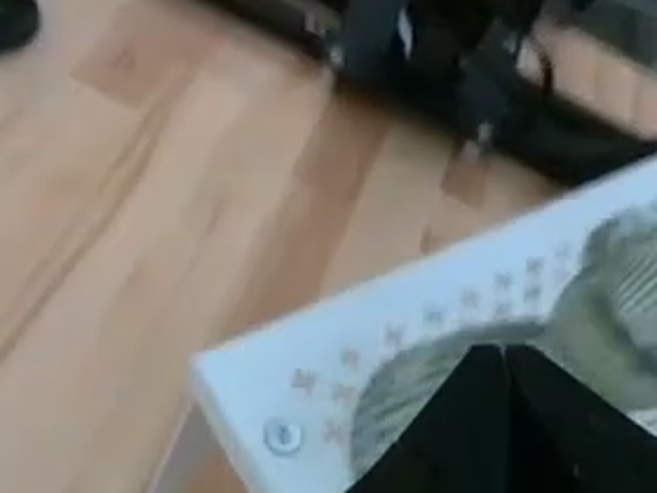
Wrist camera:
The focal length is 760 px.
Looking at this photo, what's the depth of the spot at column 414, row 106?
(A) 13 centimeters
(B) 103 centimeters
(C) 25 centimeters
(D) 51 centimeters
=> D
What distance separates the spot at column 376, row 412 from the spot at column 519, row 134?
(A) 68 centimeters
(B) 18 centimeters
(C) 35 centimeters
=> C
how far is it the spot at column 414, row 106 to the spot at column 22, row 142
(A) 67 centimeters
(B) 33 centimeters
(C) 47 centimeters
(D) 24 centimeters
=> D
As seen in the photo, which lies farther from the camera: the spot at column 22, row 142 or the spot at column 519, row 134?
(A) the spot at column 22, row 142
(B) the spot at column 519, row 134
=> B
